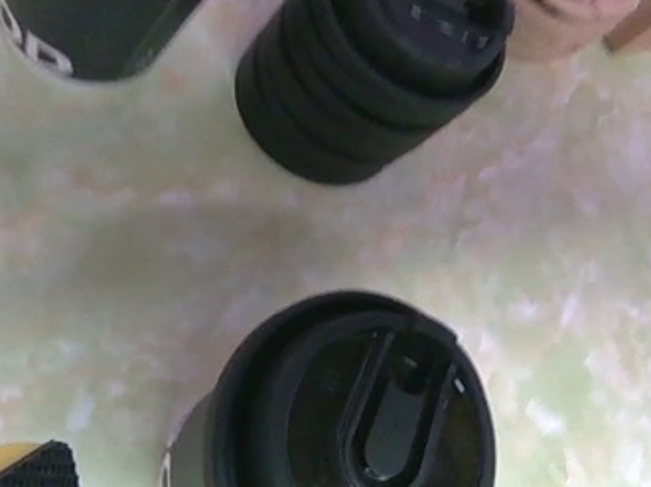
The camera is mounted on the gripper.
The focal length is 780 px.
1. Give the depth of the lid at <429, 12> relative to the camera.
30 centimetres
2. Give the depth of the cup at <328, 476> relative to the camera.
20 centimetres
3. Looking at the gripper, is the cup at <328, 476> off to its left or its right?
left
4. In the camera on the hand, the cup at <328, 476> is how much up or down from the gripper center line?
9 centimetres down
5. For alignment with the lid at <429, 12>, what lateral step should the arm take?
1 centimetre to the left
